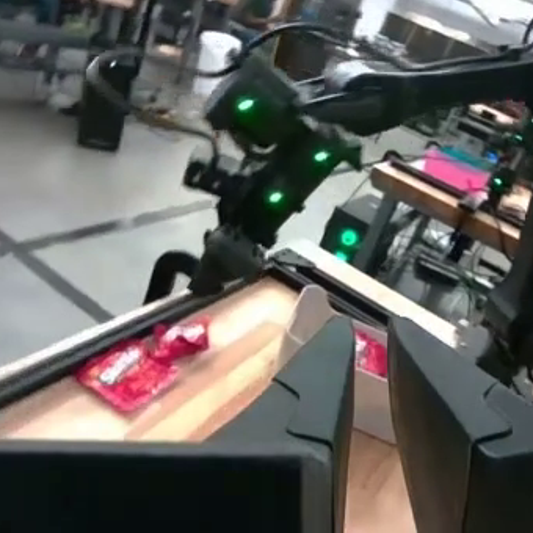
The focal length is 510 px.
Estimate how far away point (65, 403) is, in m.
0.461
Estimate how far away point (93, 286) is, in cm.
200.2
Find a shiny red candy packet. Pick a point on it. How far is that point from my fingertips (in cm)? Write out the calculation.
Where the fingertips would meet: at (374, 344), depth ≈ 11.0 cm
Shiny red candy packet: at (179, 339), depth ≈ 57.3 cm
Forward = object depth - fingertip depth = 57.3 - 11.0 = 46.3 cm
Right of the fingertips ≈ -17.7 cm
Down from the fingertips ≈ 7.6 cm
Distance = √(forward² + right² + down²) = √(46.3² + (-17.7)² + 7.6²) = 50.1 cm
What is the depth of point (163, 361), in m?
0.547
